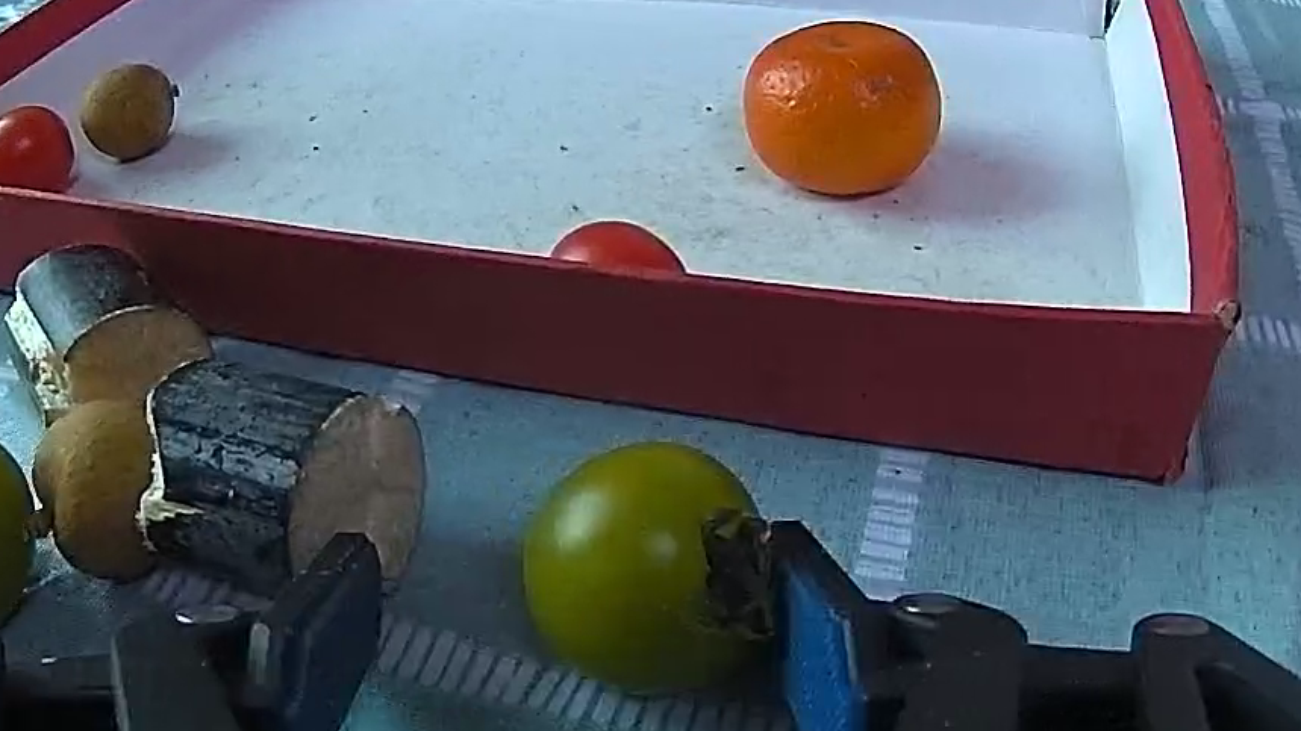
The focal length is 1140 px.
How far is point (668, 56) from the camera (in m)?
0.32
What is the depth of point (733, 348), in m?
0.18
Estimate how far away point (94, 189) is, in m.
0.29
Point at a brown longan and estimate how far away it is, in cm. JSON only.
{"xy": [124, 109], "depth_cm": 28.8}
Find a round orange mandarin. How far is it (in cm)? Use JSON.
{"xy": [841, 106], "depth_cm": 23.9}
